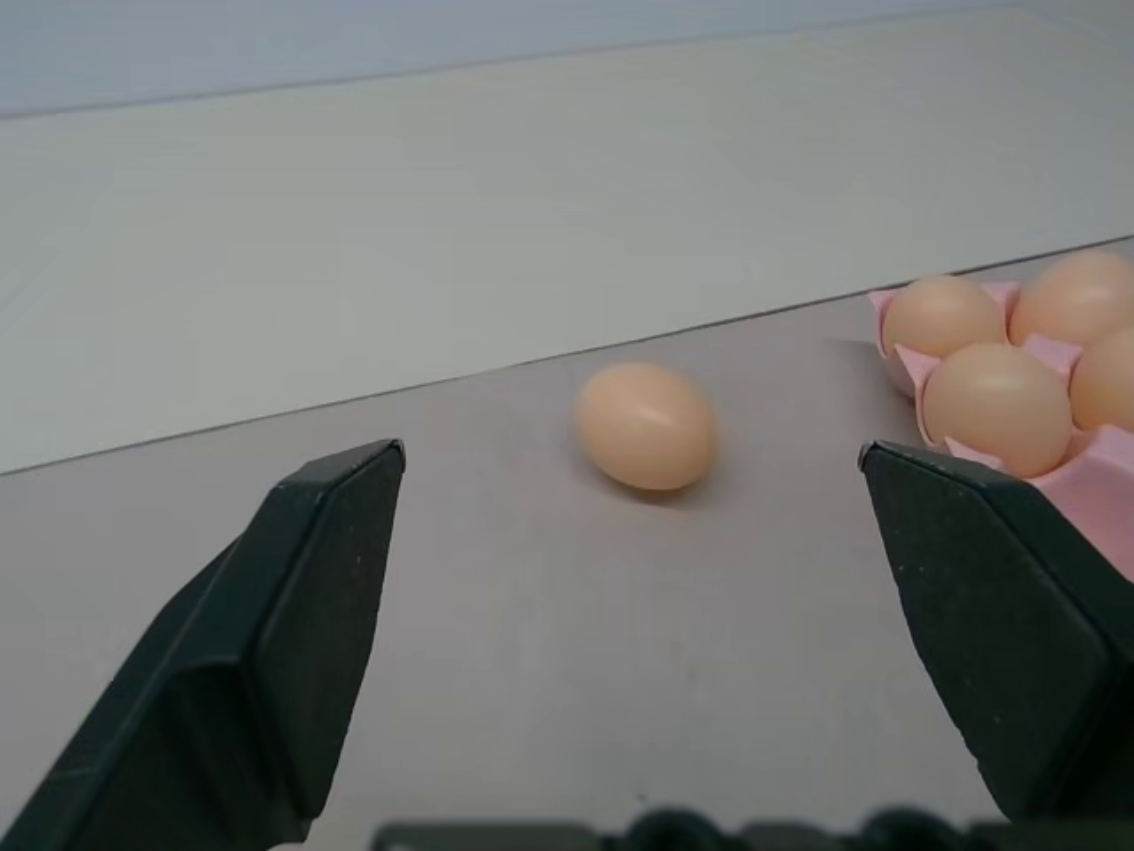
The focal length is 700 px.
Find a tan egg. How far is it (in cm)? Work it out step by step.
Pixel: (644, 421)
Opposite edges: (576, 427), (716, 427)
Size in pixels = 716 - 576 = 140 px
Actual size ~ 4.5 cm
Depth = focal length * actual size / size in pixels = 700 * 4.5 / 140 = 22.5 cm
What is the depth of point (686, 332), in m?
0.298
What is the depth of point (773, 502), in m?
0.228
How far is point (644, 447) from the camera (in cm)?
21.6
